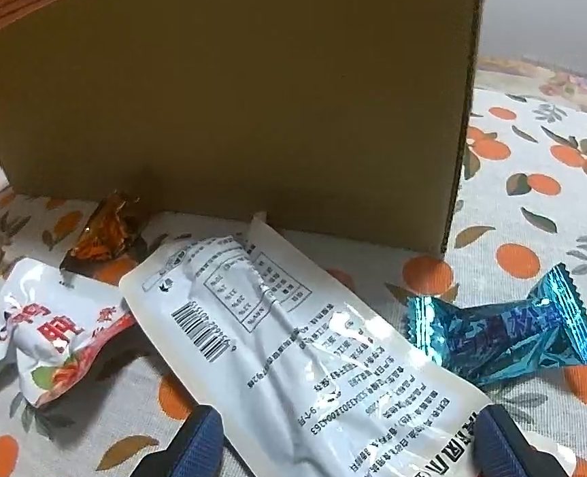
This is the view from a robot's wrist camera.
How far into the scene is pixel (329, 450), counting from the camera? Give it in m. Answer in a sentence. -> From the viewpoint of this photo, pixel (329, 450) is 0.100 m away.
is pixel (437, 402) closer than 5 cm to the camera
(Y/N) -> N
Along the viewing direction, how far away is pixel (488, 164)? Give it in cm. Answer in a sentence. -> The camera is separated from pixel (488, 164) by 22.0 cm.
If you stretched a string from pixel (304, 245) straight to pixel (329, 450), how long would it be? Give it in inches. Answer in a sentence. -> Taking depth into account, pixel (304, 245) and pixel (329, 450) are 3.9 in apart.
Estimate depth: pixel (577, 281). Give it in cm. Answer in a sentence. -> Pixel (577, 281) has a depth from the camera of 14.8 cm.
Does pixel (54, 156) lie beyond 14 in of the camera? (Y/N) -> N
